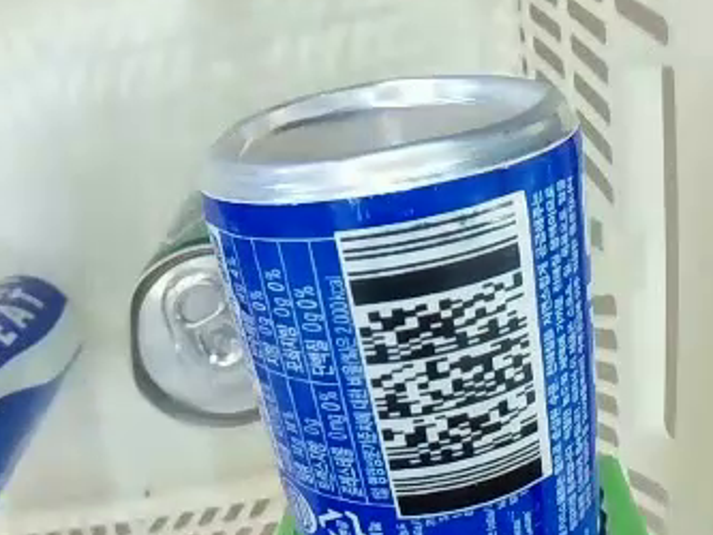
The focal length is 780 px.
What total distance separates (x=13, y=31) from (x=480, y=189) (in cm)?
27.4

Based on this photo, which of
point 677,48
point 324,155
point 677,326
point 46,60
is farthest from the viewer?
point 46,60

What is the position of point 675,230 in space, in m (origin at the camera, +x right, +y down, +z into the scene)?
(0.076, -0.010, 0.176)

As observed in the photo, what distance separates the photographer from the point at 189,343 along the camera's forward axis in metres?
0.198

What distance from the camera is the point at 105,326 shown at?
0.332 m

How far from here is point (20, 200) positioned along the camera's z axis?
31.4 centimetres

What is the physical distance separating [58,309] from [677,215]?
247 millimetres

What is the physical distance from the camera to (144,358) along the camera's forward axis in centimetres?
19.8

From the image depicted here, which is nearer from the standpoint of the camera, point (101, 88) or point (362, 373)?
point (362, 373)

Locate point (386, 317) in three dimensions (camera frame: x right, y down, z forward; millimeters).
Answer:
(4, 6, 95)

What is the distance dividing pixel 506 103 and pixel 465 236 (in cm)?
2.2

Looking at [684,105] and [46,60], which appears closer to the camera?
[684,105]

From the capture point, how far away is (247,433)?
35.0 cm

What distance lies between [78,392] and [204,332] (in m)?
0.170

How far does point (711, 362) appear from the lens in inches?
6.43

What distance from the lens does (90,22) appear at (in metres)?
0.298

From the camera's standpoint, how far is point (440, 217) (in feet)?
0.299

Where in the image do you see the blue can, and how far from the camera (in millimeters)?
(425, 439), 100 millimeters
